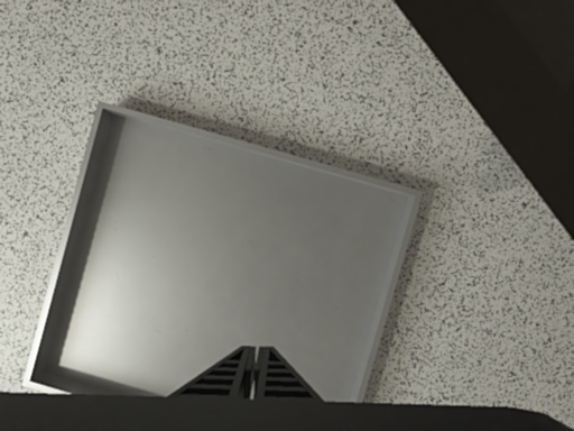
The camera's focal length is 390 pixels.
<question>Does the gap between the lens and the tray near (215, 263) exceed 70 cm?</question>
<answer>no</answer>
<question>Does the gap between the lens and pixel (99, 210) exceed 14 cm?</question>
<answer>yes</answer>
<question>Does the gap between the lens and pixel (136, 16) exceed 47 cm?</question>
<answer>no</answer>
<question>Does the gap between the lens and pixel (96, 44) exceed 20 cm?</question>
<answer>yes</answer>
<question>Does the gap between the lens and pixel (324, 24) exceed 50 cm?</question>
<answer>no</answer>
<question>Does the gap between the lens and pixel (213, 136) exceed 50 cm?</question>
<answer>no</answer>
